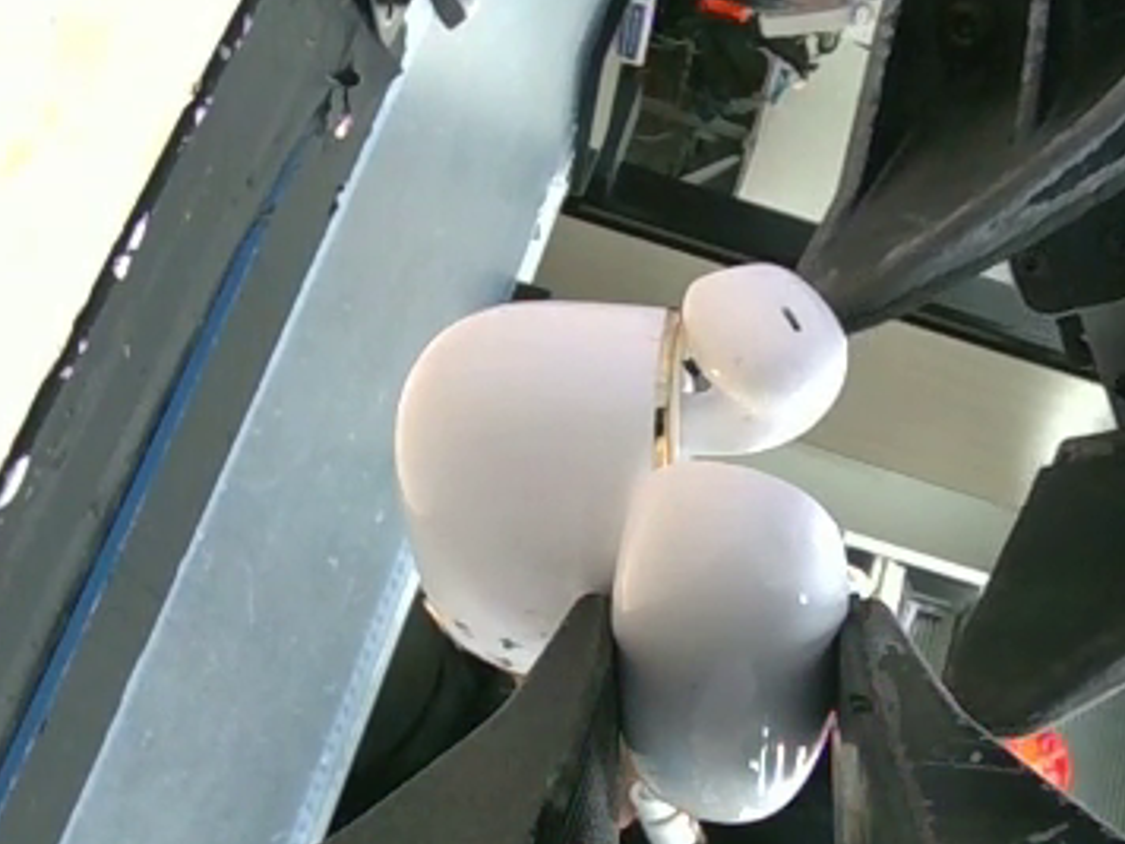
Could you tell me how long the white earbud at 728,583 is in the real world (inches)? Number only.
1.3

How much jaw opening does the white earbud at 728,583 require (inches)? Number only.
0.8

